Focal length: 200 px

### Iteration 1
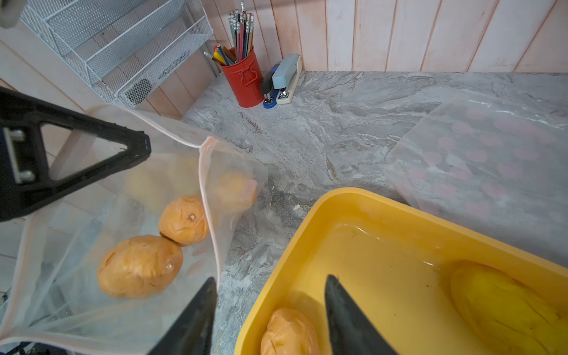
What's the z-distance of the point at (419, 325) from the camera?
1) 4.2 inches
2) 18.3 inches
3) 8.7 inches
3)
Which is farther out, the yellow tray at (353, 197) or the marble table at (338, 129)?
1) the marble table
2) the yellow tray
1)
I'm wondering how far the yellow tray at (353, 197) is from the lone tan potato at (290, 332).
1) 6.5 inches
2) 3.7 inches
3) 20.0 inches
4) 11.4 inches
1)

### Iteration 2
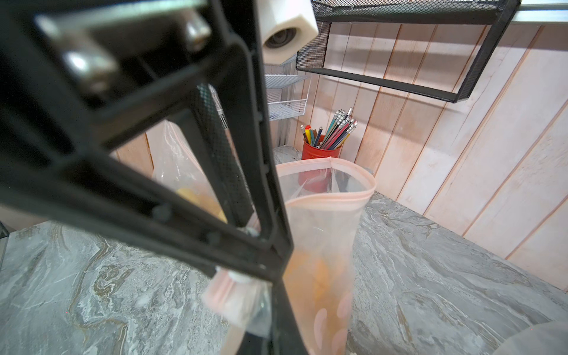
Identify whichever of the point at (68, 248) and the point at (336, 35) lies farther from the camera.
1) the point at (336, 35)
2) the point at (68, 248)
1)
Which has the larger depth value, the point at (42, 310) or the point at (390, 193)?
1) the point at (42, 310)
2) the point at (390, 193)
2)

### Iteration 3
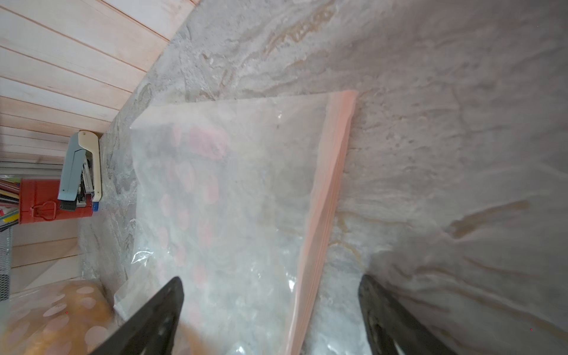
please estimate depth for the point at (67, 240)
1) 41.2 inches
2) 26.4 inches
2)

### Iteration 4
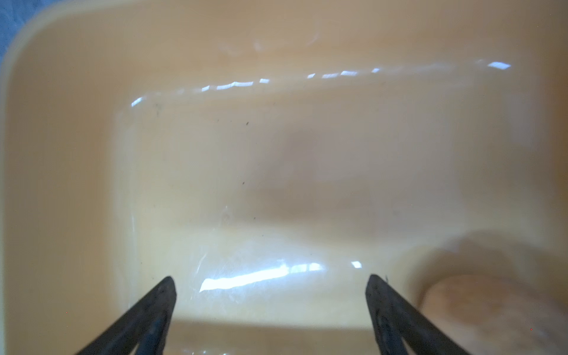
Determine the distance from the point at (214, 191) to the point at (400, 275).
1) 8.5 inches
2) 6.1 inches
2)
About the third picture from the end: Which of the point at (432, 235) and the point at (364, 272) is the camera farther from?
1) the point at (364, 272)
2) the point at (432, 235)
2)
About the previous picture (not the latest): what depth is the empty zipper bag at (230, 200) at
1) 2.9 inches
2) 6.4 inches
2)
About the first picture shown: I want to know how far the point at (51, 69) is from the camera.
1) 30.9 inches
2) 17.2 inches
2)
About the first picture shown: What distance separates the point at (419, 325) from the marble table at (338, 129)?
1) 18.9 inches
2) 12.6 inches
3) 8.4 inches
2)
